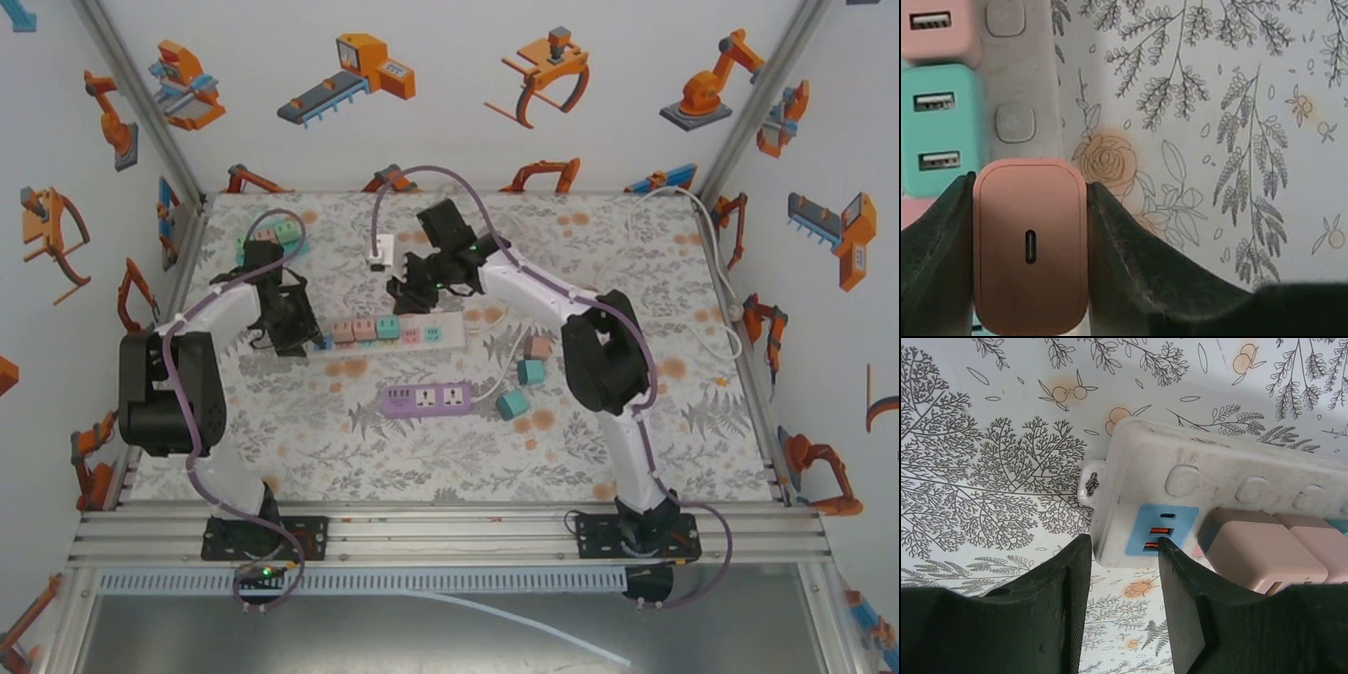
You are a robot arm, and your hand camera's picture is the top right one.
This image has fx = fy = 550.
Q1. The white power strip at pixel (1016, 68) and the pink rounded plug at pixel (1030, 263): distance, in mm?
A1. Approximately 102 mm.

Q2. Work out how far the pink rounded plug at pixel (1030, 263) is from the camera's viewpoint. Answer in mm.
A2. Approximately 128 mm.

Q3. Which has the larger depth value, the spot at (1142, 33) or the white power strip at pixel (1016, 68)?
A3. The spot at (1142, 33).

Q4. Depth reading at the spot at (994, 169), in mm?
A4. Approximately 123 mm.

